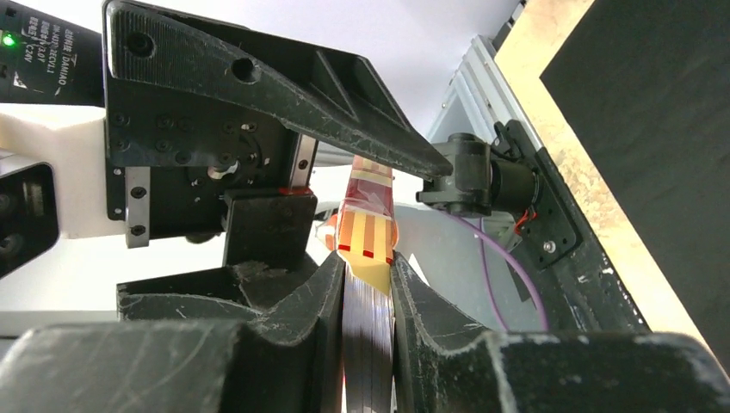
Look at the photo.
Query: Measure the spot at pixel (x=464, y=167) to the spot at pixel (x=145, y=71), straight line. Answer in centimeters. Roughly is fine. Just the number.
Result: 32
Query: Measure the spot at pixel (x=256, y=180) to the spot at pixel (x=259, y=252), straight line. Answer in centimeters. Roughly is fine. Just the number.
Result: 4
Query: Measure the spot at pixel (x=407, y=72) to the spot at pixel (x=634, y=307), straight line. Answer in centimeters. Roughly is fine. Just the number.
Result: 50
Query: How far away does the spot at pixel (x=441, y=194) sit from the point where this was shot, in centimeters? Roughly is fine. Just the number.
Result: 40
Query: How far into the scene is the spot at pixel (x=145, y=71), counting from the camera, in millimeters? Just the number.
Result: 125
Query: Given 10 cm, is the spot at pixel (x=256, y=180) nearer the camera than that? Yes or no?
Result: No.
